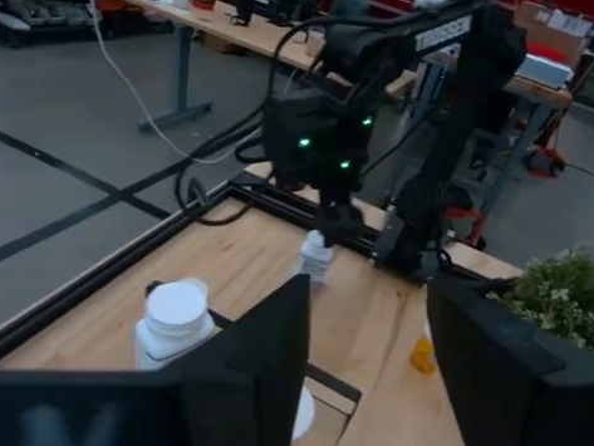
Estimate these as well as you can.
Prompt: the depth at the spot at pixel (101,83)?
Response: That's 3.17 metres.

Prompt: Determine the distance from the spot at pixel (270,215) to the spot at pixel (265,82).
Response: Roughly 3.51 metres.

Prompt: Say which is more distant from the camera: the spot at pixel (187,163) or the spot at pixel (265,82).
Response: The spot at pixel (265,82), I'd say.

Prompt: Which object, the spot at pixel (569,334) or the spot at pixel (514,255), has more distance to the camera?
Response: Farther: the spot at pixel (514,255)

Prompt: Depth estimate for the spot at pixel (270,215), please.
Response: Roughly 0.80 metres from the viewpoint.

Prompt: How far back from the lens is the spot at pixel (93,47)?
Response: I'd estimate 3.74 metres.

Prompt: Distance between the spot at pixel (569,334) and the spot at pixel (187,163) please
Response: They're about 2.32 metres apart.

